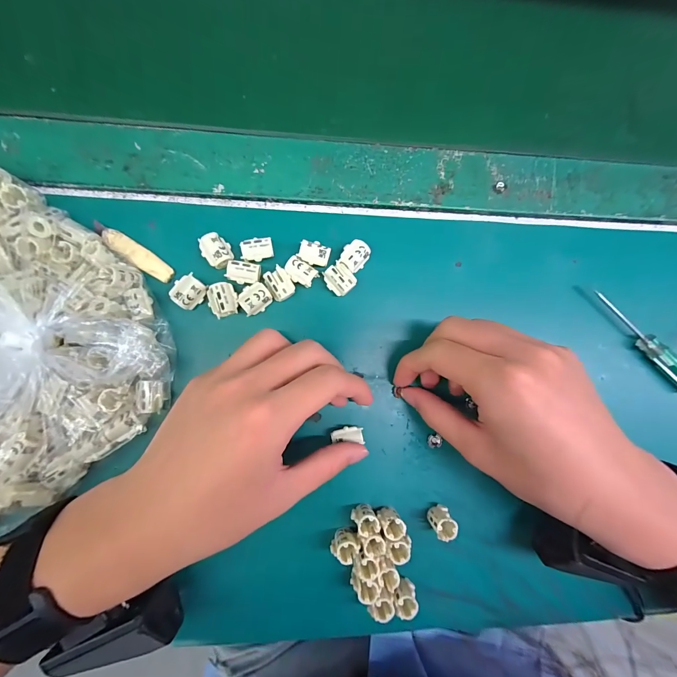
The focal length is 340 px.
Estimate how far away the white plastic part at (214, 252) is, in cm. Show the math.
Endpoints: (200, 237), (226, 267)
True size ≈ 2.8 cm
Size in pixels = √((226 - 200)² + (267 - 237)²) = 40 px
Distance from the camera = focal length · true size / size in pixels = 340 · 2.8 / 40 = 23.8 cm
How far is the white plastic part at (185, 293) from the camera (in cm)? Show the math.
Endpoints: (175, 280), (200, 303)
True size ≈ 2.4 cm
Size in pixels = √((200 - 175)² + (303 - 280)²) = 34 px
Distance from the camera = focal length · true size / size in pixels = 340 · 2.4 / 34 = 24.0 cm
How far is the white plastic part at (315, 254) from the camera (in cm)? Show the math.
Endpoints: (299, 249), (329, 257)
True size ≈ 2.3 cm
Size in pixels = √((329 - 299)² + (257 - 249)²) = 31 px
Distance from the camera = focal length · true size / size in pixels = 340 · 2.3 / 31 = 25.2 cm
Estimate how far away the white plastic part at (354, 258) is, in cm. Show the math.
Endpoints: (366, 243), (346, 266)
True size ≈ 2.3 cm
Size in pixels = √((366 - 346)² + (266 - 243)²) = 30 px
Distance from the camera = focal length · true size / size in pixels = 340 · 2.3 / 30 = 26.1 cm
